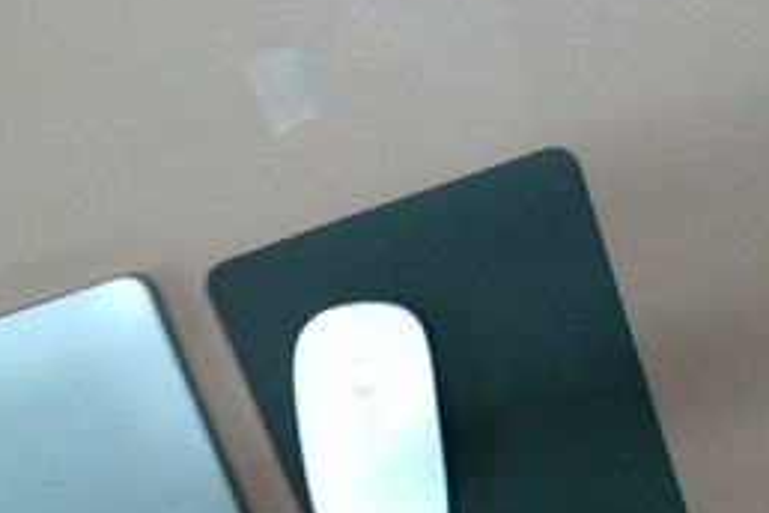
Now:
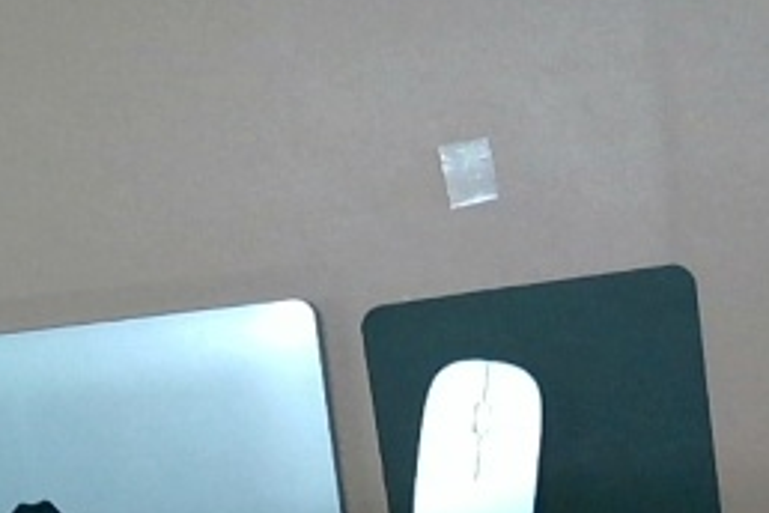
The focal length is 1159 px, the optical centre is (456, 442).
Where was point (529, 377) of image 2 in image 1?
[406, 312]
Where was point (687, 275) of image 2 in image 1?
[566, 157]
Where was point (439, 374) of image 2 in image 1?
[305, 330]
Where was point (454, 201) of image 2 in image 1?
[276, 122]
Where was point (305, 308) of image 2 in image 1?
[136, 285]
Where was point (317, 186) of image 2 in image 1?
[112, 137]
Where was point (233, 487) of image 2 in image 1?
[110, 496]
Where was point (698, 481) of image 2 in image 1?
[626, 388]
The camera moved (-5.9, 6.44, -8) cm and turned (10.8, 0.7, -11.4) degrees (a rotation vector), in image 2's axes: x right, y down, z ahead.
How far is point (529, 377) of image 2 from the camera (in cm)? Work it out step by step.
Same point in image 1: (406, 312)
Lens distortion: small
Corrected for the turn = (406, 312) rotated by (-10.8, -0.7, 11.4) degrees = (397, 521)
Parallax in y = 521 - 377 = 144 px
Pixels from centre = 521 - 442 = 79 px
Depth = (focal length * move down - pixels from centre * move ahead) / parallax = (1159 * 6.44 - 79 * (-8)) / 144 = (7463.96 - (-632)) / 144 = 8095.96 / 144 = 56.2 cm
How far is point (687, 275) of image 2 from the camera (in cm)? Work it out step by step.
Same point in image 1: (566, 157)
Lens distortion: small
Corrected for the turn = (566, 157) rotated by (-10.8, -0.7, 11.4) degrees = (580, 405)
Parallax in y = 405 - 275 = 130 px
Pixels from centre = 405 - 442 = -37 px
Depth = (focal length * move down - pixels from centre * move ahead) / parallax = (1159 * 6.44 - (-37) * (-8)) / 130 = (7463.96 - 296) / 130 = 7167.96 / 130 = 55.1 cm
